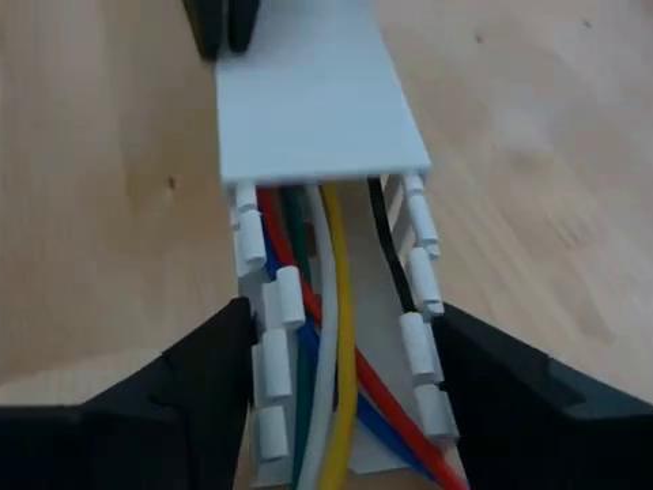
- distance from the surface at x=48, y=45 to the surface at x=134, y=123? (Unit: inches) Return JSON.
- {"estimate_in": 2.9}
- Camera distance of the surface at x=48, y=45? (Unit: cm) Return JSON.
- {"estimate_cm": 20.2}
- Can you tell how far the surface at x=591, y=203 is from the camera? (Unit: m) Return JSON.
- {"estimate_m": 0.179}
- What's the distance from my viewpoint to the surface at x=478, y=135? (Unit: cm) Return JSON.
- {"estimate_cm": 19.5}
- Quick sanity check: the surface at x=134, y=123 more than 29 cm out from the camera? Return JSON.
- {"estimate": false}
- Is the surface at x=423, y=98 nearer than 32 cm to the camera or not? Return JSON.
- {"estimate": true}
